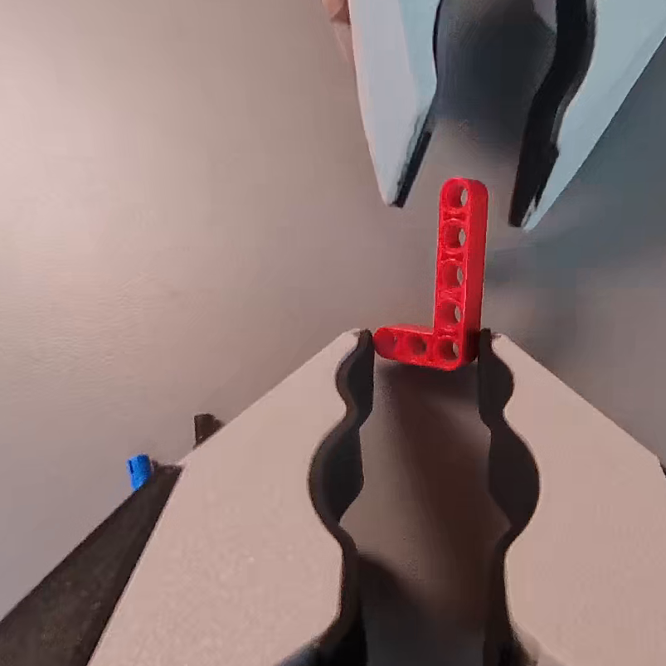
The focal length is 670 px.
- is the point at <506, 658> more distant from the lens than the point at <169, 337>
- No.
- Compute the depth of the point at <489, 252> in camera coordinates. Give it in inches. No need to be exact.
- It's roughly 6 inches from the lens.
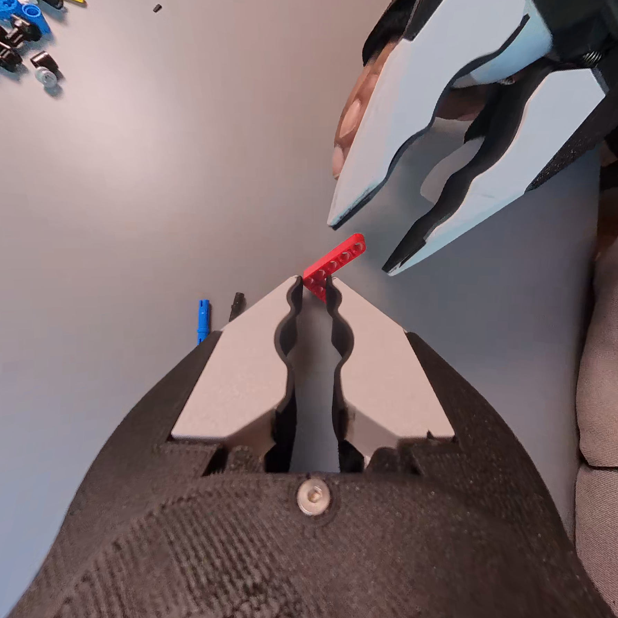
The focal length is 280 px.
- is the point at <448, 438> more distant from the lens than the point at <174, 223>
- No.
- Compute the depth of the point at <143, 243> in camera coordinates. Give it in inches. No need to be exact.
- It's roughly 6 inches from the lens.
